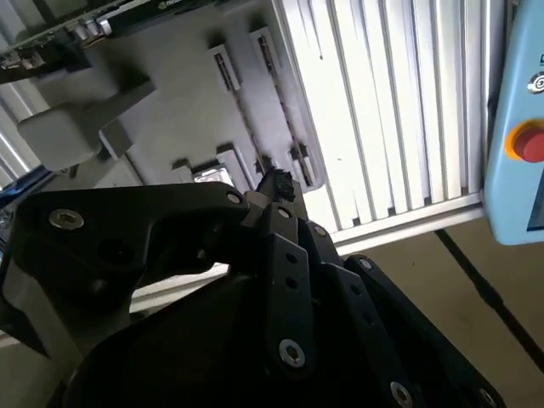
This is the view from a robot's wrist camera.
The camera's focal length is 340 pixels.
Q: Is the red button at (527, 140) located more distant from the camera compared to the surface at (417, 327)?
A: yes
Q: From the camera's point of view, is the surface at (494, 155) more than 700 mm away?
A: no
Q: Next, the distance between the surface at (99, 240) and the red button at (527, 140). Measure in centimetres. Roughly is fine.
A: about 33 cm
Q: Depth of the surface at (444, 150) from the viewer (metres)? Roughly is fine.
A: about 0.34 m
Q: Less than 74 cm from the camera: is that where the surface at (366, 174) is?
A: yes
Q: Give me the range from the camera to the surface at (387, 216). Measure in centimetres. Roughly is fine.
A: about 37 cm
